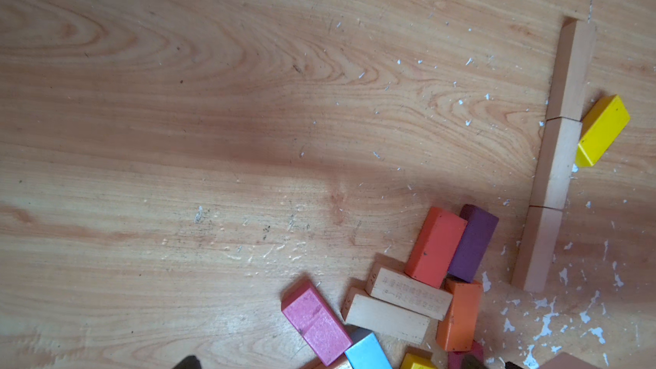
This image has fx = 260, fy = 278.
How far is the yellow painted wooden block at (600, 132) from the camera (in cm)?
23.9
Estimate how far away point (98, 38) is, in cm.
16.5
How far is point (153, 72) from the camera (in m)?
0.173
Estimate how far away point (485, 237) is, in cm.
23.0
